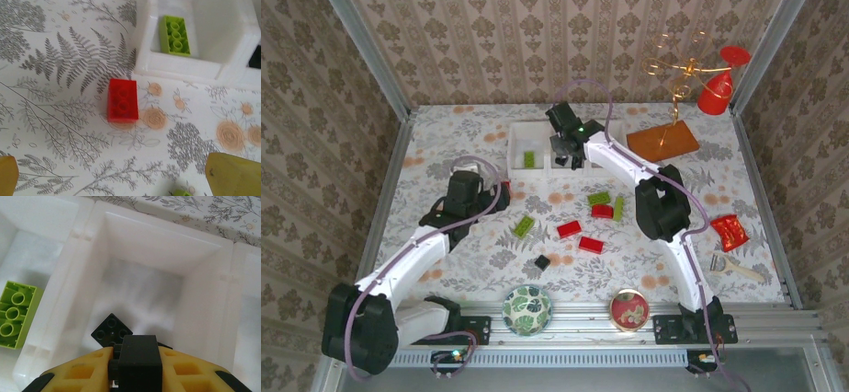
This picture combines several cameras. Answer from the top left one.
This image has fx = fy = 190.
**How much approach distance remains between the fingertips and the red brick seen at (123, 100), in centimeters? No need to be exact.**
12 cm

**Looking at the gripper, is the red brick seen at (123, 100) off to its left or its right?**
right

